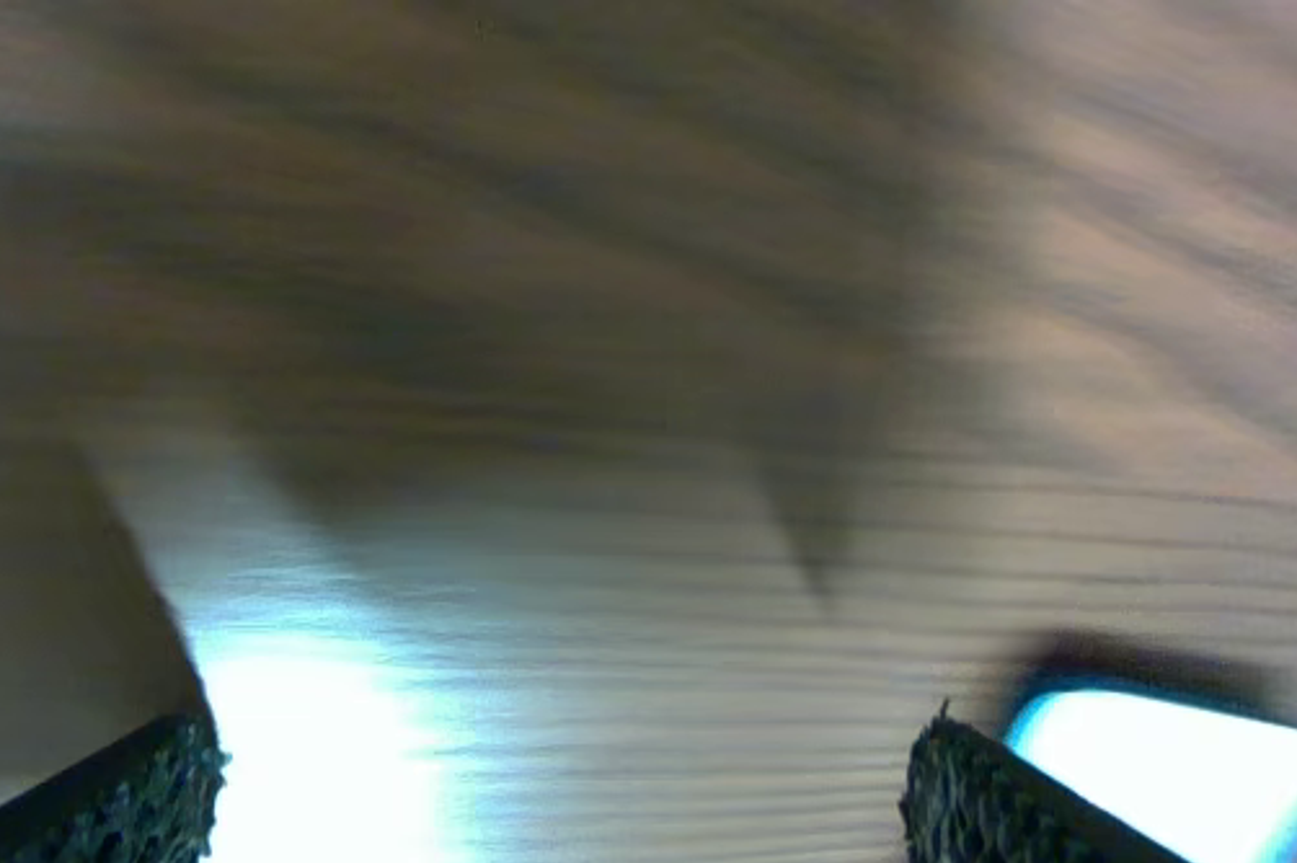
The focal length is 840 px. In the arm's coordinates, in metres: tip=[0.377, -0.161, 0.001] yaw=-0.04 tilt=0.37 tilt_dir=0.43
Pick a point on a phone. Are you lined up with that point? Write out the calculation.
Phone: at (1215, 776)
Spot straight below the gripper: (530, 715)
Offset right in the image ≈ 0.127 m
Offset up in the image ≈ -0.036 m
Image right, in the arm's axes = (cos(yaw), sin(yaw)) = (cos(-0.04), sin(-0.04)) = (0.999, -0.040)
Image up, in the arm's axes = (-sin(yaw), cos(yaw)) = (0.040, 0.999)
Move = offset right × image right + offset up × image up = 0.127 × (0.999, -0.040) + (-0.036) × (0.040, 0.999) = (0.125, -0.041) m
Goal = tip + move = (0.377, -0.161) + (0.125, -0.041) = (0.502, -0.202) m
Length of the move = √(0.125² + (-0.041)²) = 0.132 m
Lined up (within 0.02 m)? 0.132 ≥ 0.02, so no
